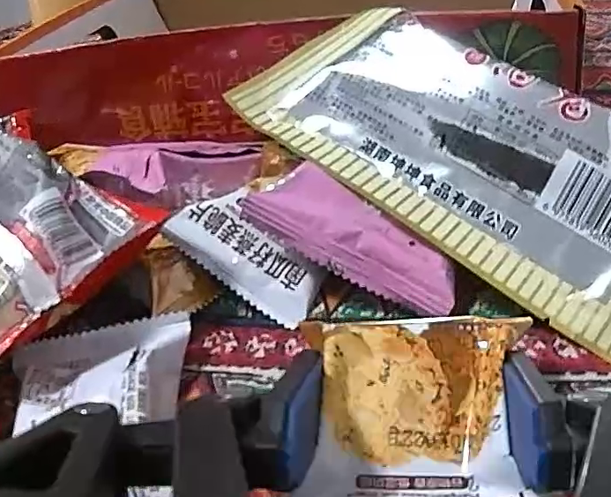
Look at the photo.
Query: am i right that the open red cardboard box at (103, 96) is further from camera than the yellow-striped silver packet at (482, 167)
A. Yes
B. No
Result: A.
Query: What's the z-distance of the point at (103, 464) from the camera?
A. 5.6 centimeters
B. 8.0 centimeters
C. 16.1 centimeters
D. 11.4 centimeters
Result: B.
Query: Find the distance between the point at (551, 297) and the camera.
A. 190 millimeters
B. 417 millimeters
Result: A.
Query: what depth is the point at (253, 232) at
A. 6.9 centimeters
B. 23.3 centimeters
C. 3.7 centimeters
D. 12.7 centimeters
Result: B.
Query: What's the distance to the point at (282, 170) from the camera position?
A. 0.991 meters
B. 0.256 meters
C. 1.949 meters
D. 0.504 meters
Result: B.
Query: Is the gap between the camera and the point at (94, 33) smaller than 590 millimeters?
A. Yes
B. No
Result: A.
